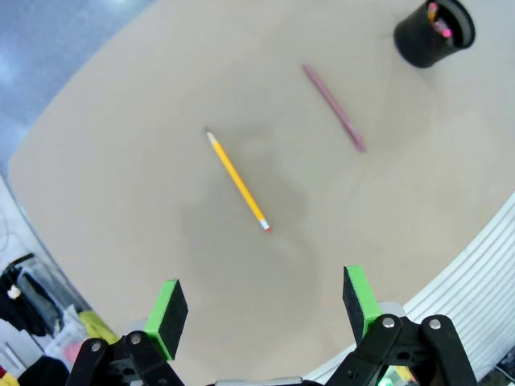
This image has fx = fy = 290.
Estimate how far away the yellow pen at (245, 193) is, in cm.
38.3
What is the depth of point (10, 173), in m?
0.376
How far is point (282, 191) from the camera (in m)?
0.383
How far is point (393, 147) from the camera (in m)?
0.375
